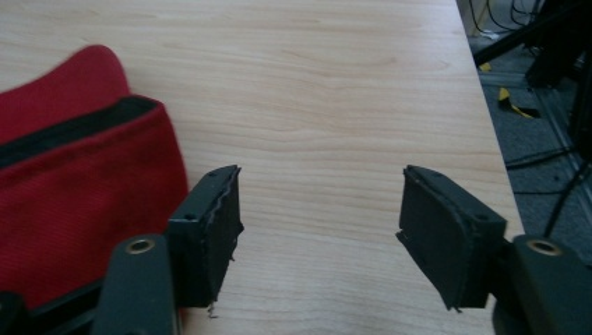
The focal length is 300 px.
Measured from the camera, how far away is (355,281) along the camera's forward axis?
5.70 inches

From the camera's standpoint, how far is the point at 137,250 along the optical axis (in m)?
0.066

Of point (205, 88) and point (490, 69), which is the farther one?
point (490, 69)

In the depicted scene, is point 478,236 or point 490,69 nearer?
point 478,236

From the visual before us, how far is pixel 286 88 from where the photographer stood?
9.36 inches

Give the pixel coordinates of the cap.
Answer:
(77, 173)

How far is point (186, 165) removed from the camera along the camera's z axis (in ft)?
0.639

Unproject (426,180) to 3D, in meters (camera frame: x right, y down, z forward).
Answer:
(0.038, 0.004, 0.087)

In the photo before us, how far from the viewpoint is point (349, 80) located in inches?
9.47

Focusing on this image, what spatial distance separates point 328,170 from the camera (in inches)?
7.33

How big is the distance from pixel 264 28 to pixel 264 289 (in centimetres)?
24.9

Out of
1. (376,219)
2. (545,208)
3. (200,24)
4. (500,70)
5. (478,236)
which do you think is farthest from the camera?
(500,70)

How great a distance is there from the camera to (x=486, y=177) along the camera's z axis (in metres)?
0.177

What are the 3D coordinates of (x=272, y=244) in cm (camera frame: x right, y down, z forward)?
(-1.2, 4.0, 15.8)

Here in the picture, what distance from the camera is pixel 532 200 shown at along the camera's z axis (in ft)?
3.025

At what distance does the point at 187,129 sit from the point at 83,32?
0.206 meters

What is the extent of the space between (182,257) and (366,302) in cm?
10.0

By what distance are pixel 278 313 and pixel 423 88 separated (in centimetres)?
18.9
